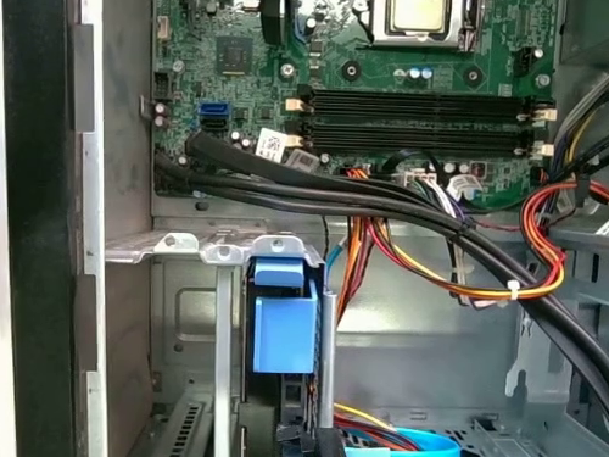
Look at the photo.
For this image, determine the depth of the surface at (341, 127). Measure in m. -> 0.299 m
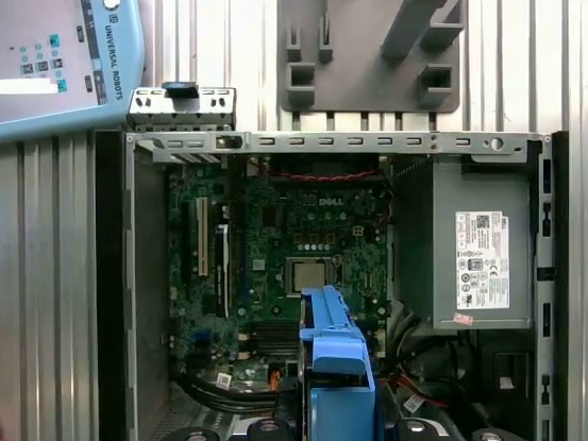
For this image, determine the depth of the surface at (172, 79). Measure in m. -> 0.491 m
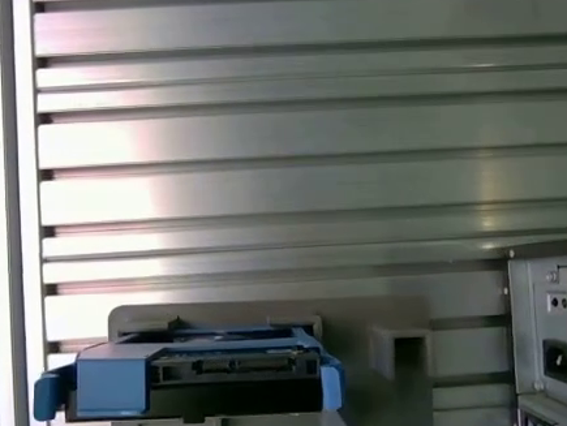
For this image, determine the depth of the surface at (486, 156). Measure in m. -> 0.370 m
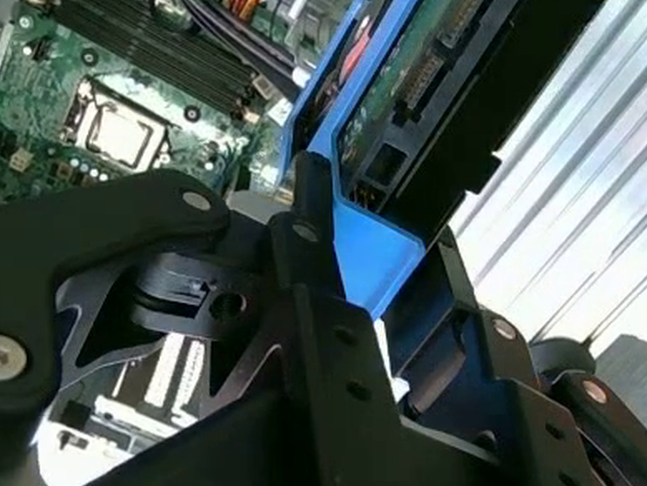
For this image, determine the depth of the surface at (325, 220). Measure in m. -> 0.126 m
